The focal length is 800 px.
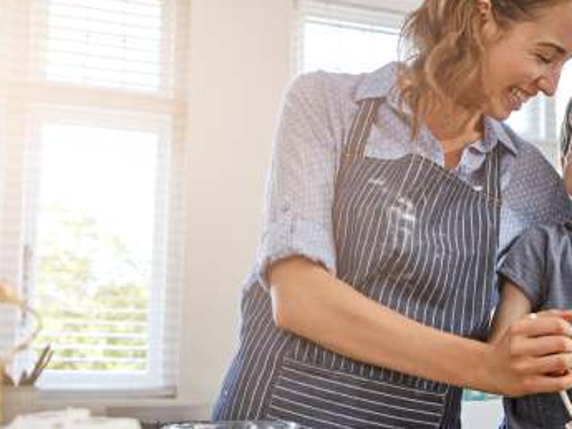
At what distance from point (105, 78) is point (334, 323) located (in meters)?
2.26

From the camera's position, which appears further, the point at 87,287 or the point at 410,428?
the point at 87,287

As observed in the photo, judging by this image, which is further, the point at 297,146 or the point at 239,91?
the point at 239,91

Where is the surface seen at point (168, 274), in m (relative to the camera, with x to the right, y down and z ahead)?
(-0.45, 0.23, 3.07)

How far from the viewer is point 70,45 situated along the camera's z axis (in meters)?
3.11

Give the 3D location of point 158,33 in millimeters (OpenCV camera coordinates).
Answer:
(-500, -709, 3225)

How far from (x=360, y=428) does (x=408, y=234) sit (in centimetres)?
31

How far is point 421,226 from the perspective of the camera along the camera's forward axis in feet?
4.15

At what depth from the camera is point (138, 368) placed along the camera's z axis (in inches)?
120

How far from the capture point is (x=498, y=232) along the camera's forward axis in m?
1.36

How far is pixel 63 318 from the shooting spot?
118 inches

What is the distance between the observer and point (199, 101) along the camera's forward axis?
3096 millimetres

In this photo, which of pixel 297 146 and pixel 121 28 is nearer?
pixel 297 146

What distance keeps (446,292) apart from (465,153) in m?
0.25

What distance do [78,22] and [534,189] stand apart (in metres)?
2.21

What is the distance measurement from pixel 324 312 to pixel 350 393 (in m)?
0.14

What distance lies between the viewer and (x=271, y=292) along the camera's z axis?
1.17m

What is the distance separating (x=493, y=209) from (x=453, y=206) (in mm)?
92

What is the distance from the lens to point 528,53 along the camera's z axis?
4.27 ft

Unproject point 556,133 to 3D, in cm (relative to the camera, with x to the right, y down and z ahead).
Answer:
(124, -37, 366)

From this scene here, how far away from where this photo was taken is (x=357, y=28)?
3410mm
